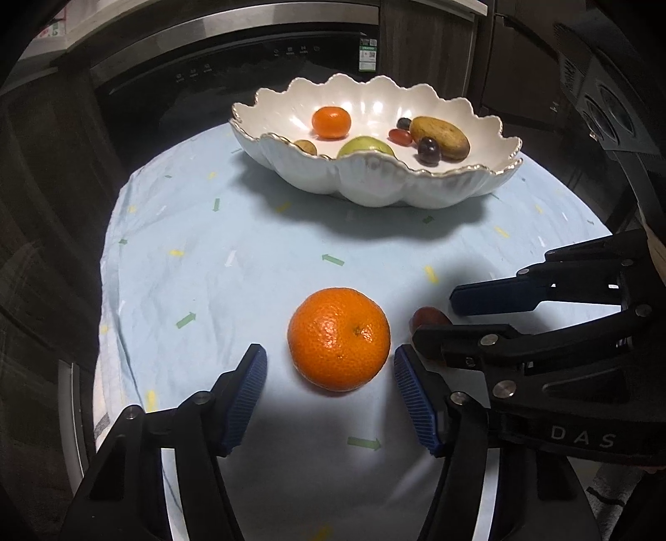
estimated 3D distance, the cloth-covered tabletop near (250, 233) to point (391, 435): 159 millimeters
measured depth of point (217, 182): 222 millimeters
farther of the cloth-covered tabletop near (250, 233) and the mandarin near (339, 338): the cloth-covered tabletop
